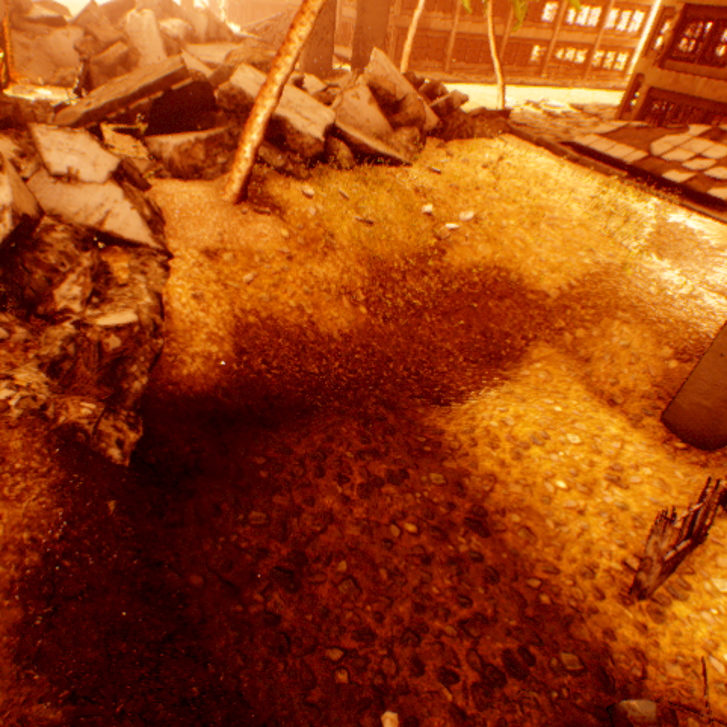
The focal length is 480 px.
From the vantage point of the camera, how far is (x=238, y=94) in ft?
39.4

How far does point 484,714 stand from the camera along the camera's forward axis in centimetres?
560

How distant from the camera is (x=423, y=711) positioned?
5.48m

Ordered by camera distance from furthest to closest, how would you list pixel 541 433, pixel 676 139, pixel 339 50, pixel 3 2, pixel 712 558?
1. pixel 339 50
2. pixel 676 139
3. pixel 3 2
4. pixel 541 433
5. pixel 712 558

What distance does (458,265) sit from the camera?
503 inches

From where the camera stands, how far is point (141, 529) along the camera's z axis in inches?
242

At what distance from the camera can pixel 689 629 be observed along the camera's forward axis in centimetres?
723

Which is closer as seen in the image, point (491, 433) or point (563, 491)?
point (563, 491)

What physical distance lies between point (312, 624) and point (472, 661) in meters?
2.10

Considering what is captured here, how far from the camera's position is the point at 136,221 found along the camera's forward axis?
9.21 metres

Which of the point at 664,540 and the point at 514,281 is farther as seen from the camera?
the point at 514,281

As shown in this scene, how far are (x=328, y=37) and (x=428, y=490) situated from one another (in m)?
24.5

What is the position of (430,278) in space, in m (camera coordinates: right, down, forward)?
(1.62, -2.08, 12.31)

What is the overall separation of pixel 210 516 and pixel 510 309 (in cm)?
902

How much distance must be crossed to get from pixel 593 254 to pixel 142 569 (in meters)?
13.4

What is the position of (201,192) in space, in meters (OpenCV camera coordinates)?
(-3.63, -3.78, 10.77)

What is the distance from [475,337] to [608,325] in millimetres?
3354

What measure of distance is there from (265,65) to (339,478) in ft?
40.8

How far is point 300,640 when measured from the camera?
5.82 m

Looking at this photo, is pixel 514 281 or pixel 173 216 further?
pixel 514 281

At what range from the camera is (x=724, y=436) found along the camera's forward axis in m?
10.2

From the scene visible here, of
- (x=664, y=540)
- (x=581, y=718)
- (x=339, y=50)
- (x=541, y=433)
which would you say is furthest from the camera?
(x=339, y=50)

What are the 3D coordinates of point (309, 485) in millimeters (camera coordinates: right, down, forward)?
(-931, 2062, 7958)
